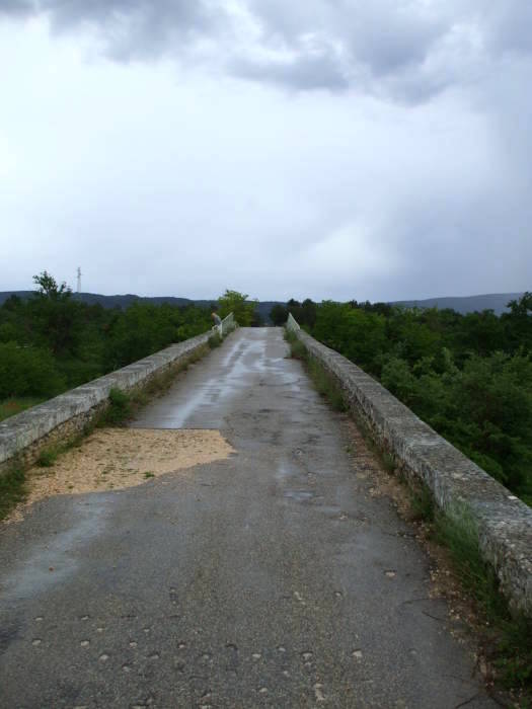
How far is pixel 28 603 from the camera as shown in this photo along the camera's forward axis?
11.0 ft

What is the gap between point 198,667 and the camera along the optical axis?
2.74m

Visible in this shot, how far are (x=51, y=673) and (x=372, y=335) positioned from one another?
82.9 feet

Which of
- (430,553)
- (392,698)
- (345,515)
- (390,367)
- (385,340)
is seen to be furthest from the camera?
(385,340)

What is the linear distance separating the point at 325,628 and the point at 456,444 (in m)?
7.18

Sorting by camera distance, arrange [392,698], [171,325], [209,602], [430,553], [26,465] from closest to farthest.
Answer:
[392,698] → [209,602] → [430,553] → [26,465] → [171,325]

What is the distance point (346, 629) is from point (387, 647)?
0.78 feet

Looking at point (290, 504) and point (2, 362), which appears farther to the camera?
point (2, 362)

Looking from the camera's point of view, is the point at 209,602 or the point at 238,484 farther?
the point at 238,484

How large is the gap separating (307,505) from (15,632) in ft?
8.50

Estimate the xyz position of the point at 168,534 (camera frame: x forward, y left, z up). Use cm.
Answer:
(436, 71, -131)

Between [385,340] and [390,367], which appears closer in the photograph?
[390,367]

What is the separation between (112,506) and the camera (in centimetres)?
497

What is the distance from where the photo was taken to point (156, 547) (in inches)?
162

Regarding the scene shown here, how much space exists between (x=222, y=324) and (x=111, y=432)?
23.8m

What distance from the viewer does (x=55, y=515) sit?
15.7 feet

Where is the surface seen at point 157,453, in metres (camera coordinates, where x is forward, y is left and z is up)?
(6.83, 1.24, -1.13)

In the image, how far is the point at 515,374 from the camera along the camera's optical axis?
1121 centimetres

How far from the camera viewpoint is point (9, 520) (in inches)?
181

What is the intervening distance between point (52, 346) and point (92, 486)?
4577cm

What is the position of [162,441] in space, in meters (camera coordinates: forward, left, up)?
(7.46, 1.29, -1.08)

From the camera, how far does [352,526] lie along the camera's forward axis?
4.60 meters

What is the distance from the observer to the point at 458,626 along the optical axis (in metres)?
3.13
